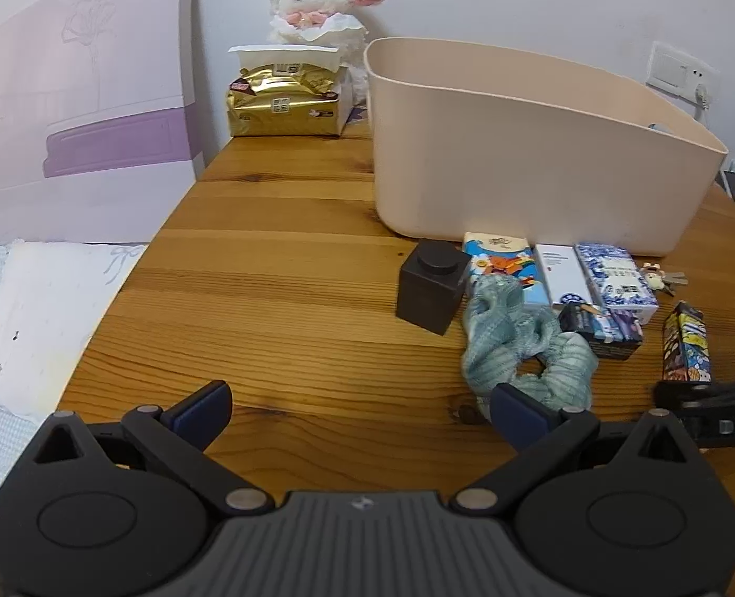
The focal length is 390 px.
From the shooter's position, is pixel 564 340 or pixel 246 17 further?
pixel 246 17

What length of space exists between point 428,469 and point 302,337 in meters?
0.104

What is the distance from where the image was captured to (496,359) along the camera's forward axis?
17.6 cm

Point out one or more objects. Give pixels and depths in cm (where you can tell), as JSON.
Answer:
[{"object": "white box", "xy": [564, 274], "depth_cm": 24.4}, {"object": "gold tissue pack", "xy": [286, 101], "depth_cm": 39.5}, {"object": "bed", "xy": [10, 316]}, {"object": "cartoon tissue pack", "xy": [507, 269]}, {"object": "plush lamb", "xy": [320, 1], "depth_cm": 40.0}, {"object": "wooden table", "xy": [283, 290], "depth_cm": 25.4}]

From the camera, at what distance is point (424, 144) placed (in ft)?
0.715

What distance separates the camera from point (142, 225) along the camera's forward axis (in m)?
0.660

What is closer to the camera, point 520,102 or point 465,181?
point 520,102

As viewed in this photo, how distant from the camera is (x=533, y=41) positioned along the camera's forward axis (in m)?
0.499

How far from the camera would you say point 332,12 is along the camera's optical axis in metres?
0.418

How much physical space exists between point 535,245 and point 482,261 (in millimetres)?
61

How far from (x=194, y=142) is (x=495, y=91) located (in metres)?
0.479

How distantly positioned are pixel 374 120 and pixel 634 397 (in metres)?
0.239

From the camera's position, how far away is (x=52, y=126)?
0.520 meters

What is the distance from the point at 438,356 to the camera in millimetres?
218

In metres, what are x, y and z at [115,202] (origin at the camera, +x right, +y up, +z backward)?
(-0.480, 0.183, -0.625)

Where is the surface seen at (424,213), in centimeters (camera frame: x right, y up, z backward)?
(3.8, 5.7, -25.9)

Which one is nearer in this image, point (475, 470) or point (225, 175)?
point (475, 470)

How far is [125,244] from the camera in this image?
69.0cm
